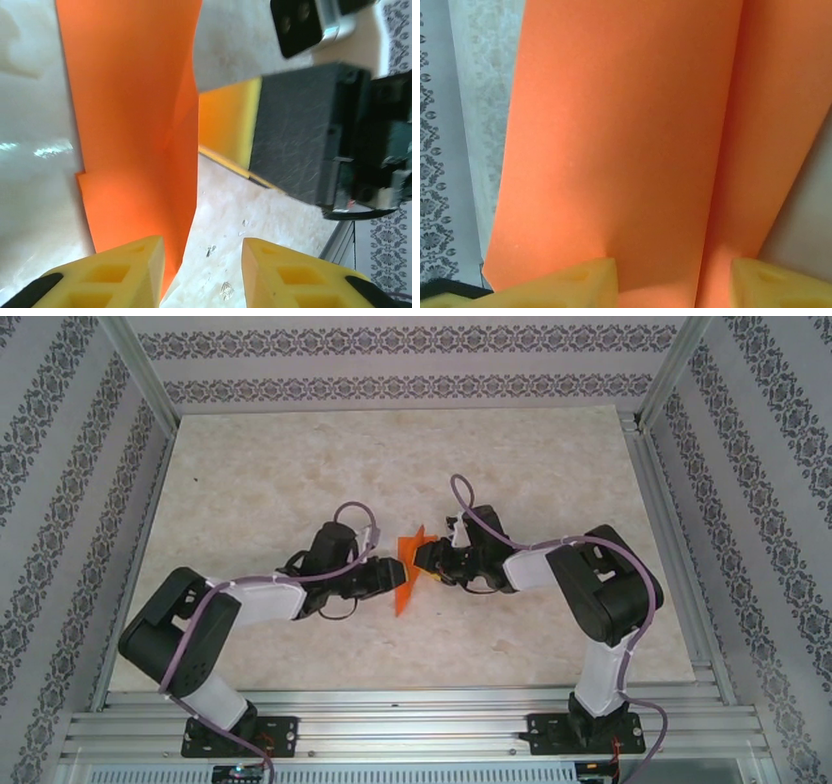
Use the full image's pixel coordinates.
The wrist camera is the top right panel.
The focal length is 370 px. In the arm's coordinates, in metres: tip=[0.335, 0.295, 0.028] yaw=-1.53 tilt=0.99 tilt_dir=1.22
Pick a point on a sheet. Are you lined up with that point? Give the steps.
Sheet: at (644, 94)
Going straight down, the gripper lands at: (693, 267)
Offset right in the image ≈ 0.000 m
Offset up in the image ≈ 0.046 m
Image right, in the arm's axes = (cos(yaw), sin(yaw)) = (cos(-1.53), sin(-1.53)) = (0.041, -0.999)
Image up, in the arm's axes = (-sin(yaw), cos(yaw)) = (0.999, 0.041)
Move = offset right · image right + offset up · image up = 0.000 · (0.041, -0.999) + 0.046 · (0.999, 0.041) = (0.046, 0.002) m
Goal = tip + move = (0.335, 0.295) + (0.046, 0.002) = (0.381, 0.297) m
Distance to move = √(0.046² + 0.002²) = 0.046 m
Lined up (within 0.02 m)? 0.046 ≥ 0.02, so no
